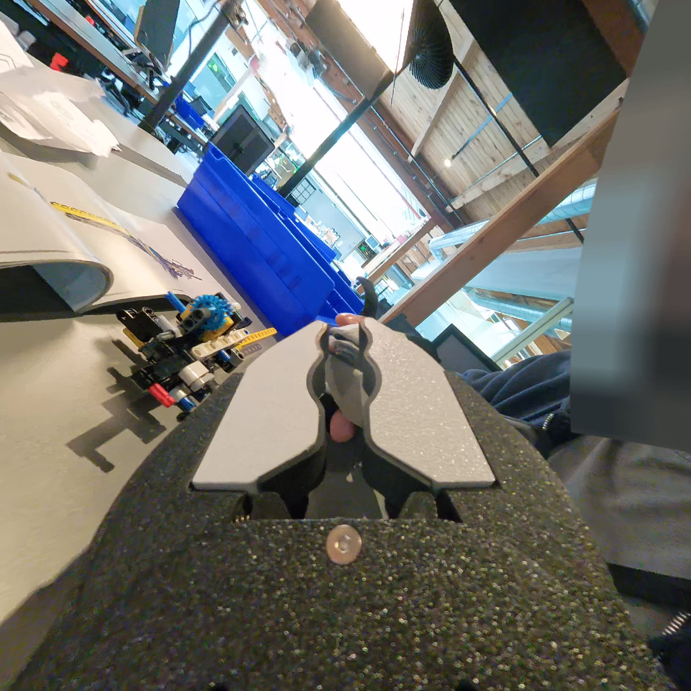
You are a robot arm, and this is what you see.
Query: Of point (487, 398) and point (36, 262), which lies nearer to the camera?
Result: Point (36, 262).
Query: Find which of point (490, 179) and point (58, 295) lies farther from the camera.
Result: Point (490, 179).
Query: So how far is point (490, 179) from point (442, 35)? A rough figure will do.
Result: ~353cm.
Query: Would point (12, 31) be farther from the viewpoint than point (442, 35)? Return a boolean.
Result: True
Query: distance point (12, 31) and point (150, 433)
A rough figure will do.
Result: ~424cm.
Query: Work out how far point (150, 433) is from the camera's viewpoint. A rough figure will do.
Result: ~15cm.
Query: dist point (58, 295) to point (487, 398)? A rough figure will do.
Result: ~45cm.
